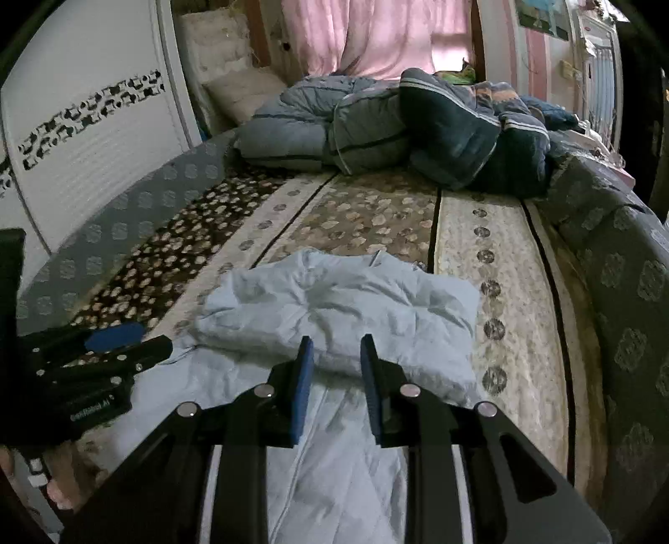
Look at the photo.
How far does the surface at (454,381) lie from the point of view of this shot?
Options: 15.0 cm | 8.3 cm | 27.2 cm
27.2 cm

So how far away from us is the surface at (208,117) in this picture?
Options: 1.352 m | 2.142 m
1.352 m

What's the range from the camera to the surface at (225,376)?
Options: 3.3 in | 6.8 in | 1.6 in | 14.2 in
14.2 in

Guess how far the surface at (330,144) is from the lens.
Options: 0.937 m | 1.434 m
0.937 m

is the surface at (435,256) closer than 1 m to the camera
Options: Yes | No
Yes

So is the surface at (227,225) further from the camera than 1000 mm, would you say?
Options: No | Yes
No

